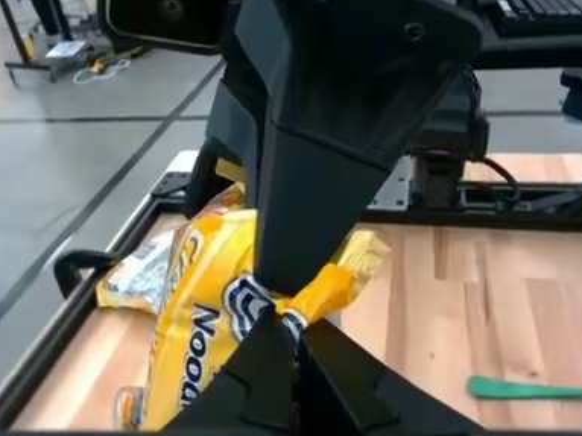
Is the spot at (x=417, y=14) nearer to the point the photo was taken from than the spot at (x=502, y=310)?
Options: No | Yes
Yes
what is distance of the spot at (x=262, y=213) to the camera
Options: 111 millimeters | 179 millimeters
111 millimeters
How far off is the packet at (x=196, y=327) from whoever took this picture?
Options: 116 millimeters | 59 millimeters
116 millimeters
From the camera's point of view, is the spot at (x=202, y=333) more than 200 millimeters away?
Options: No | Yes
No
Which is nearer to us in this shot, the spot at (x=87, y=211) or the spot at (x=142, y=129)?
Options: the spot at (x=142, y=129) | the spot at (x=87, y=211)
the spot at (x=87, y=211)
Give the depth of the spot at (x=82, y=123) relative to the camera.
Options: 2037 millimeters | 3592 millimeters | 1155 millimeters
3592 millimeters
